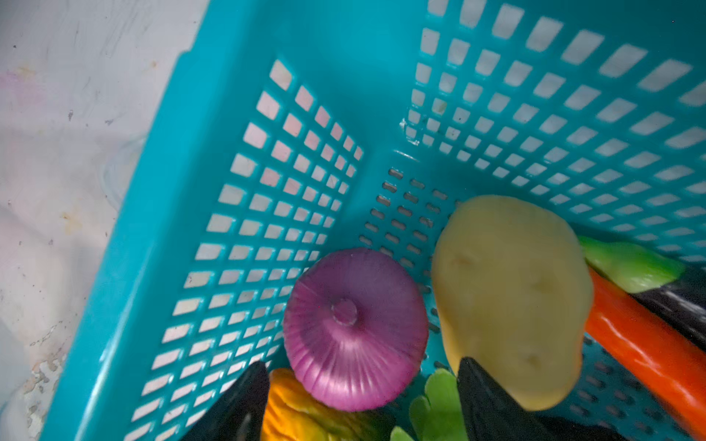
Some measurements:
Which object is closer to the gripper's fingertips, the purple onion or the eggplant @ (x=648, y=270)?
The purple onion.
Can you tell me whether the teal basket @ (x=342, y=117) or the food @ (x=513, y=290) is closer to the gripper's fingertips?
The food.
